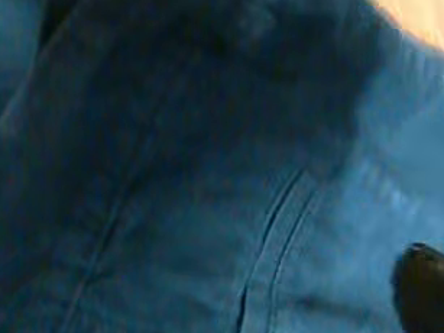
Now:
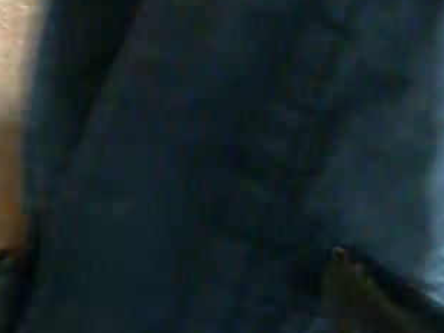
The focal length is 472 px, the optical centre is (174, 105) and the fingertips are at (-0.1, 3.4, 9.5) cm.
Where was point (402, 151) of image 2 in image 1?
[196, 206]
